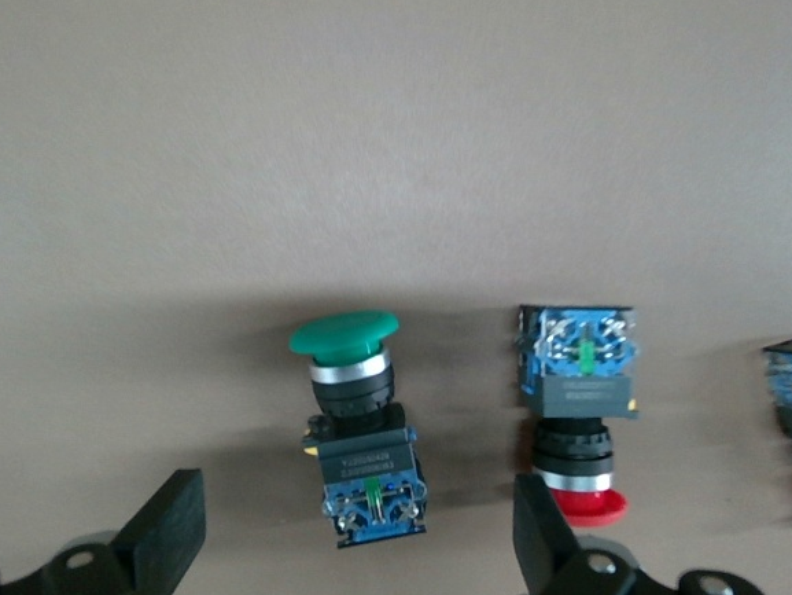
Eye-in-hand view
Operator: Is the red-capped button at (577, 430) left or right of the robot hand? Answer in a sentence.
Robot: To reach the red-capped button at (577, 430), the hand has to go right.
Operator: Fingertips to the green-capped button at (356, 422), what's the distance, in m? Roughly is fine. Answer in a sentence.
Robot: The distance separating the green-capped button at (356, 422) from the fingertips is 0.03 meters.
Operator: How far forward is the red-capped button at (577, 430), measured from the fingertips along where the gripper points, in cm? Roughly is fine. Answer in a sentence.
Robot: The approach-axis offset between the TCP and the red-capped button at (577, 430) is 3 centimeters.
